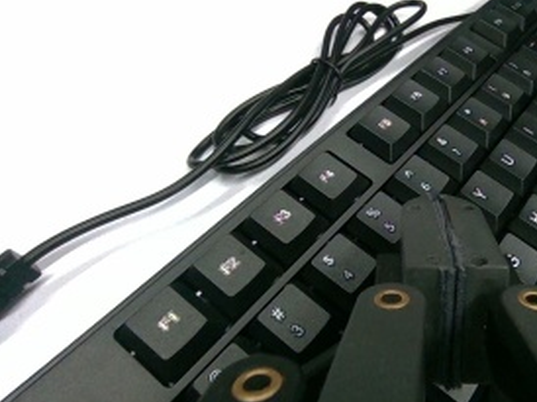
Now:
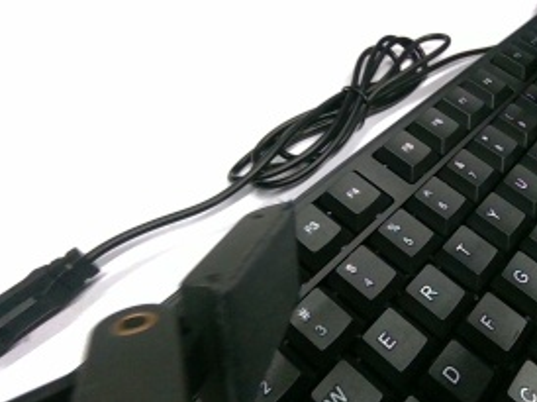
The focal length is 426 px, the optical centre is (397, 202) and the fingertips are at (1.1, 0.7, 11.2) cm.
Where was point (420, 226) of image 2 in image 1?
[402, 210]
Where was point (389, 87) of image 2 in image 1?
[362, 58]
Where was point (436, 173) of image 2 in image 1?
[416, 151]
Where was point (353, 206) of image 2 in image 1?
[328, 191]
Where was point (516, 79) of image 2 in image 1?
[498, 47]
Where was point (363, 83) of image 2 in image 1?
[334, 55]
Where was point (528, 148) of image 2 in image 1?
[513, 121]
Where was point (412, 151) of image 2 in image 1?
[390, 128]
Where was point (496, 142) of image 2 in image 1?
[480, 115]
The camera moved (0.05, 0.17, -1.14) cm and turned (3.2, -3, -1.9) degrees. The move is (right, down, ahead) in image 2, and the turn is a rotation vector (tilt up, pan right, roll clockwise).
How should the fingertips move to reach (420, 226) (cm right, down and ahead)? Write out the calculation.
Match in image 1: (402, 210)
Lens distortion: small
Corrected for the turn = (402, 210) rotated by (-3.2, 3, 1.9) degrees = (424, 234)
Shift in y = 234 − 226 = 8 px, too small to triangulate
Estimated depth ≈ 13.6 cm
Right of the camera = (x − centre x) × depth / focal length = (420 − 397) × 13.6 / 426 = 0.7 cm
Down from the camera = (y − centre y) × depth / focal length = (226 − 202) × 13.6 / 426 = 0.8 cm
From the fingertips = (right, down, depth) − fingertips = (0.7, 0.8, 13.6) − (1.1, 0.7, 11.2) = (-0.4, 0.1, 2.4) cm
Between the fingers? no
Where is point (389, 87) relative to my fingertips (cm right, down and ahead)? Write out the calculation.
Match in image 1: (362, 58)
Lens distortion: small
Corrected for the turn = (362, 58) rotated by (-3.2, 3, 1.9) degrees = (389, 84)
Shift in y = 84 − 87 = -3 px, too small to triangulate
Estimated depth ≈ 19.2 cm
Right of the camera = (x − centre x) × depth / focal length = (389 − 397) × 19.2 / 426 = -0.4 cm
Down from the camera = (y − centre y) × depth / focal length = (87 − 202) × 19.2 / 426 = -5.2 cm
From the fingertips = (right, down, depth) − fingertips = (-0.4, -5.2, 19.2) − (1.1, 0.7, 11.2) = (-1.5, -5.9, 8.0) cm
Between the fingers? no
